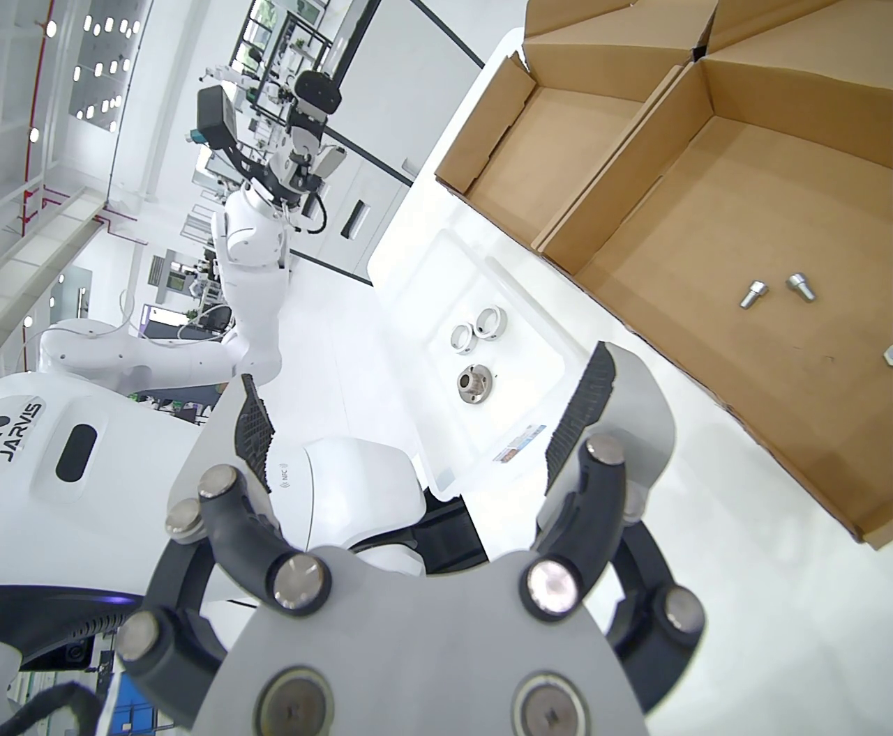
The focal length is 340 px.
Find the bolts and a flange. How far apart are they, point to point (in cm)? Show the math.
Bolts: pixel (754, 292), depth: about 23.9 cm
Flange: pixel (474, 380), depth: about 44.2 cm
Difference across the image: about 21.3 cm
Depth difference = 44.2 - 23.9 = 20.3 cm
Straight-line distance = sqrt(difference across the image^2 + depth difference^2) = sqrt(21.3^2 + 20.3^2) = 29.4 cm
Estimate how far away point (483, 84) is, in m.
0.656
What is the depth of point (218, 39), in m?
4.561
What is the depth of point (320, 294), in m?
3.675
